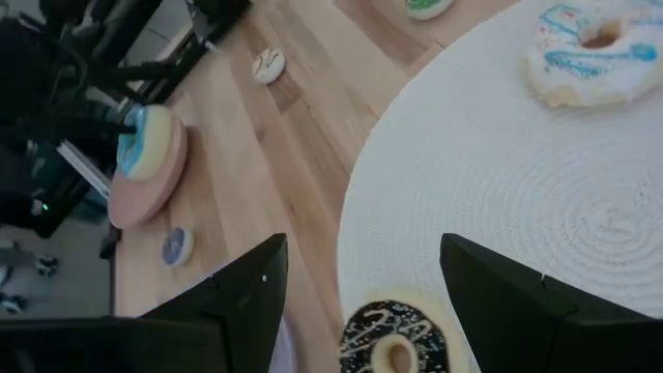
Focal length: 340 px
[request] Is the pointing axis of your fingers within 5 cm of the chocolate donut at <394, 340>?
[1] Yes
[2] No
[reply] 2
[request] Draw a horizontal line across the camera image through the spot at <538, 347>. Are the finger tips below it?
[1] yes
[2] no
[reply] 2
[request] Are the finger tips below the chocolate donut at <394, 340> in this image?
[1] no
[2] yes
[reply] 1
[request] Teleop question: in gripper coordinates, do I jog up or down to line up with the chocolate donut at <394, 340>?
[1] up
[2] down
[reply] 2
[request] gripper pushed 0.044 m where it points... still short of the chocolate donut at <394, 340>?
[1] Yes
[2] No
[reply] 1
